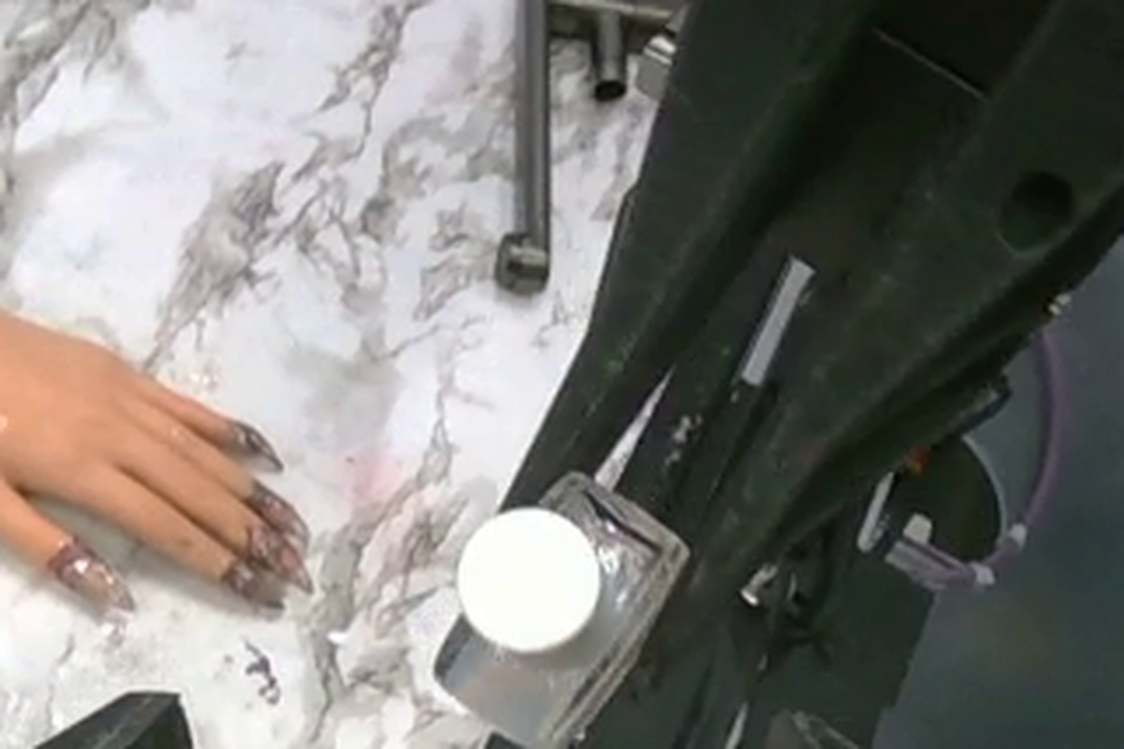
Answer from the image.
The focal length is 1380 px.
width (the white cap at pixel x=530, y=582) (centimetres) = 1.4
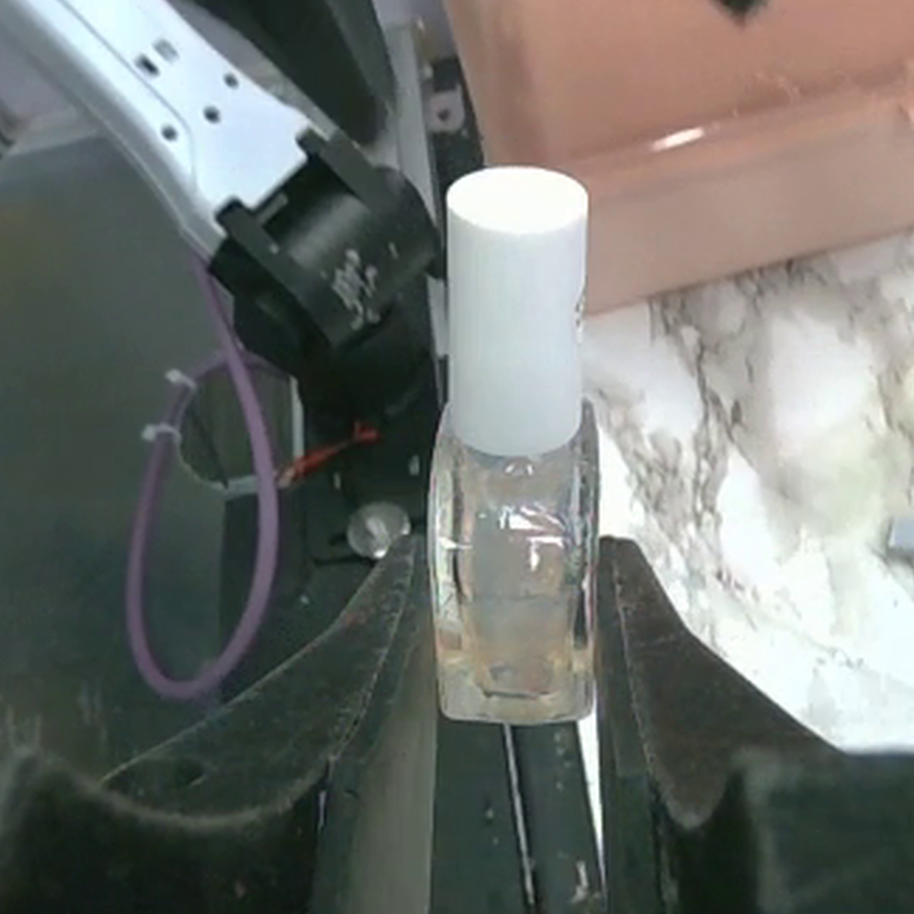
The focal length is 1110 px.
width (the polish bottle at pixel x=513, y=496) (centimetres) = 1.9
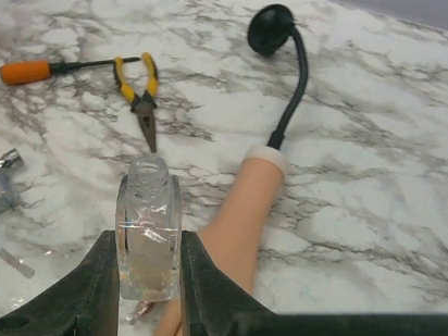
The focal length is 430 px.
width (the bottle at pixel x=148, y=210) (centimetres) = 1.9
